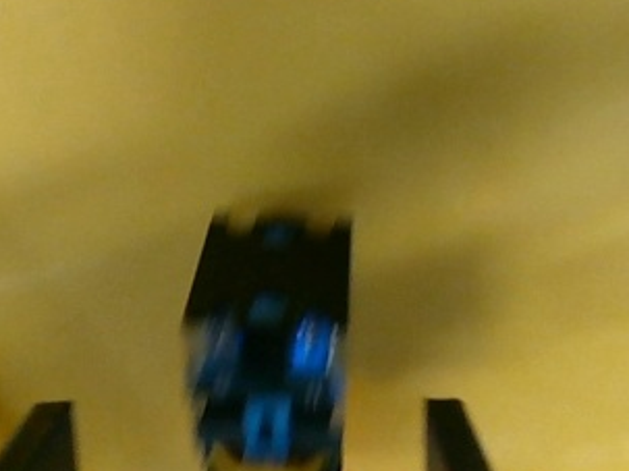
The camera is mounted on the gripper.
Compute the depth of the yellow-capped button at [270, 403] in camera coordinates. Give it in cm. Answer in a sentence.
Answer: The yellow-capped button at [270, 403] has a depth from the camera of 15.4 cm.
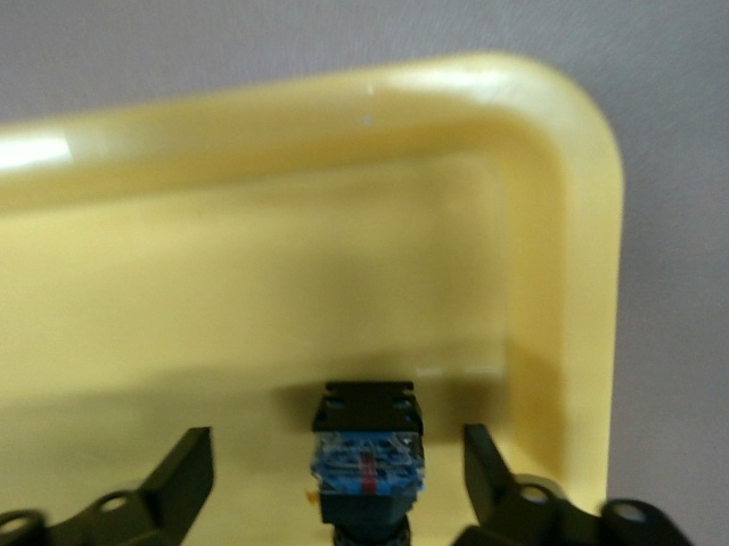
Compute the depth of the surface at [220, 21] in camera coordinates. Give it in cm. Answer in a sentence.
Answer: The surface at [220, 21] has a depth from the camera of 12.4 cm.
